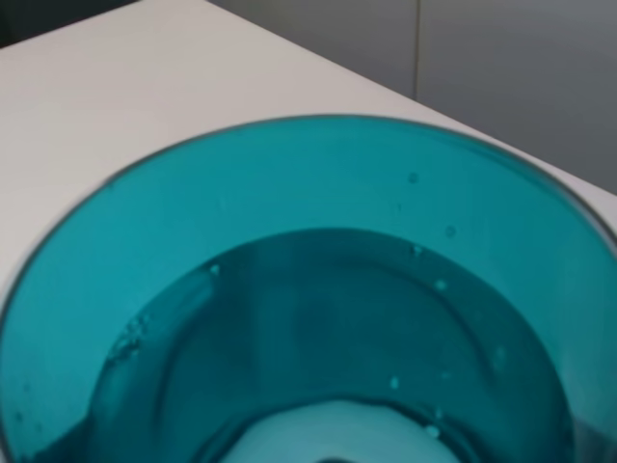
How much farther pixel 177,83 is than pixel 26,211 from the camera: nine centimetres.
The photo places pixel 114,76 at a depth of forty-five centimetres.
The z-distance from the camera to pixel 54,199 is thirty-six centimetres.
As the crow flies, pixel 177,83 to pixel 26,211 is fifteen centimetres.
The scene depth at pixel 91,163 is thirty-eight centimetres.
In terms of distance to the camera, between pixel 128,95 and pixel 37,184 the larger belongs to pixel 128,95.
